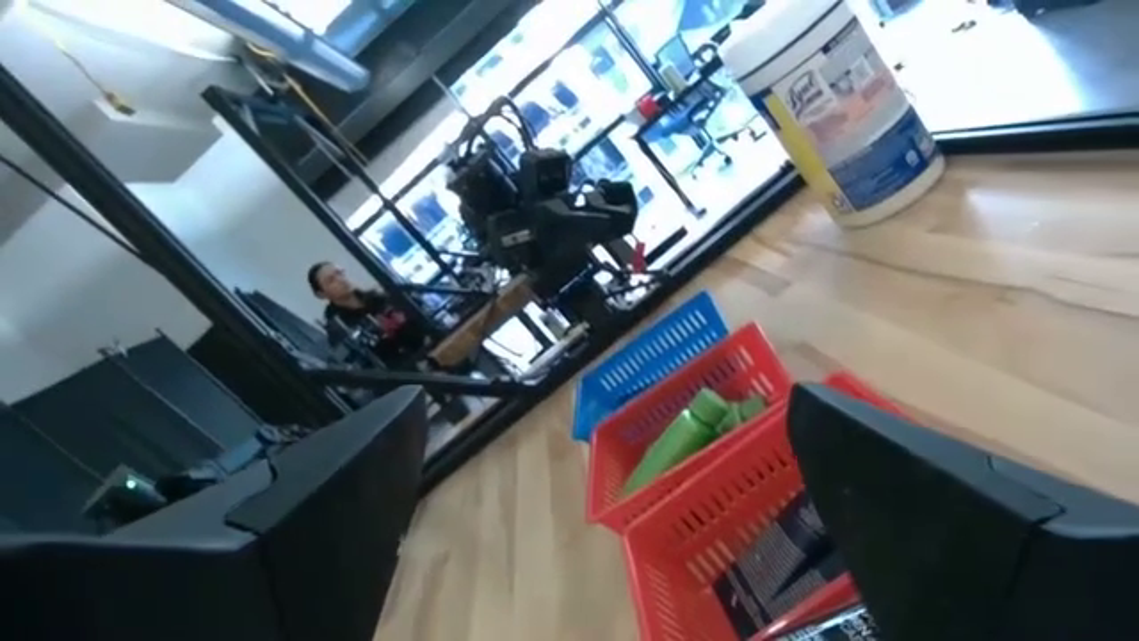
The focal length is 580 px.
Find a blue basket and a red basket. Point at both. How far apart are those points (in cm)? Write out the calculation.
Blue basket: pixel (689, 330), depth ≈ 54.2 cm
Red basket: pixel (737, 367), depth ≈ 42.8 cm
Offset in the image plane ≈ 2.8 cm
Depth offset = 54.2 - 42.8 = 11.4 cm
Straight-line distance = √(offset in the image plane² + depth offset²) = √(2.8² + 11.4²) = 11.7 cm
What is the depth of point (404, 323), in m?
2.140
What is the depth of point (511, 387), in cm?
78.8
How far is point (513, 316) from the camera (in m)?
1.821
